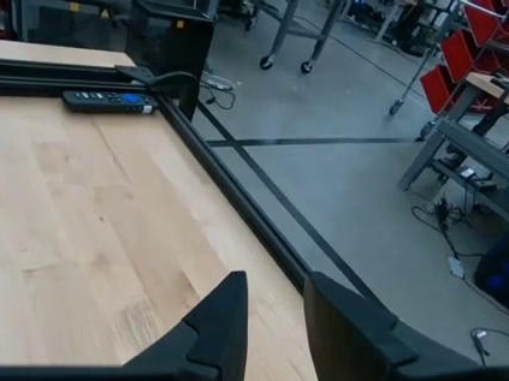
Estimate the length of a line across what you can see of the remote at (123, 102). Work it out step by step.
Physical size ≈ 13.5 cm
Endpoints: (64, 101), (156, 104)
Apparent size = √((156 - 64)² + (104 - 101)²) = 92 px
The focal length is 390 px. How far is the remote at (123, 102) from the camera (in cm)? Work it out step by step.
Distance from the camera = focal length × physical size / apparent size = 390 × 13.5 / 92 = 57.2 cm
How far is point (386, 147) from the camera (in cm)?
321.8
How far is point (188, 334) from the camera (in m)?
0.07
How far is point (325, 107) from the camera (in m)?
3.43
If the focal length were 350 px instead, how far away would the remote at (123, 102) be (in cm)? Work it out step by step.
Distance from the camera = focal length × physical size / apparent size = 350 × 13.5 / 92 = 51.4 cm
